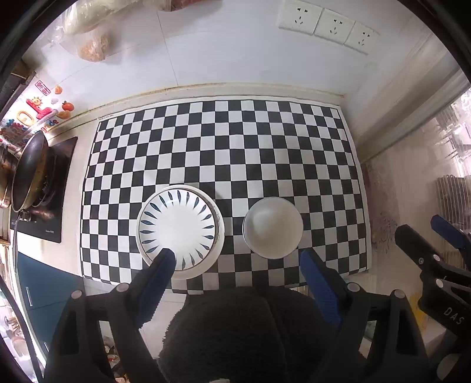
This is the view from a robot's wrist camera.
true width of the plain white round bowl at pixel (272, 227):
114 millimetres
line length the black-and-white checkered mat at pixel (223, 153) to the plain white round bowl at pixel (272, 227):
229 millimetres
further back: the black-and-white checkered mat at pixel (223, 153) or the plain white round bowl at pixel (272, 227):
the black-and-white checkered mat
